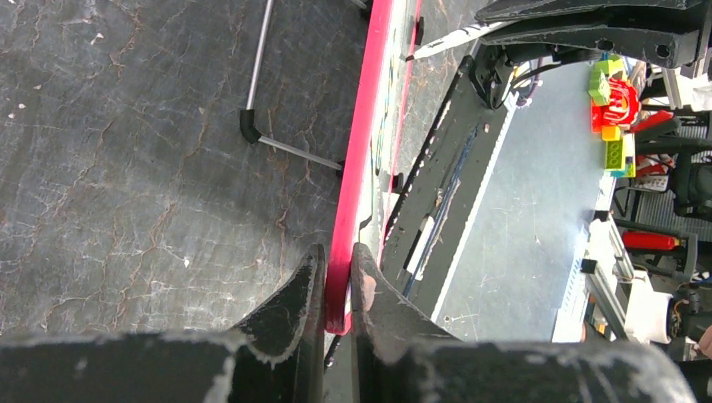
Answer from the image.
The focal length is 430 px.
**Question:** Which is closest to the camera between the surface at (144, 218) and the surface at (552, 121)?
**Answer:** The surface at (144, 218).

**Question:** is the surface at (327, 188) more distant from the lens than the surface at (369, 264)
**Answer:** Yes.

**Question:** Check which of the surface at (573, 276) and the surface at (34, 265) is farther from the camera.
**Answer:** The surface at (573, 276).

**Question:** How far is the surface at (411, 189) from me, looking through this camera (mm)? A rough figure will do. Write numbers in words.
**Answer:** Four hundred sixty-seven millimetres.

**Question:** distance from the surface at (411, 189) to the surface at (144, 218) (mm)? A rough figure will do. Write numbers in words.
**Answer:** Two hundred seventy-seven millimetres.

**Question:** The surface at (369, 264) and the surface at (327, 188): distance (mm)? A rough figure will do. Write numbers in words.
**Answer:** Two hundred sixty-seven millimetres.

